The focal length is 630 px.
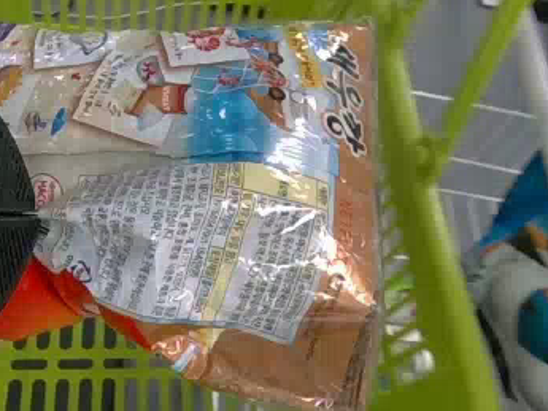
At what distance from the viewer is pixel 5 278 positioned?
162 mm

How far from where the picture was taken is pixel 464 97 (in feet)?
0.879

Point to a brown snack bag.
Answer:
[239,253]

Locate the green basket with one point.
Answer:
(440,375)

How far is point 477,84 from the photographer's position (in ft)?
0.861

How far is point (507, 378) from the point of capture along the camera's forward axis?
0.444 metres

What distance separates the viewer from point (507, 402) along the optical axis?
0.442 metres

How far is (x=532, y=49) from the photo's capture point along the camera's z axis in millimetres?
308
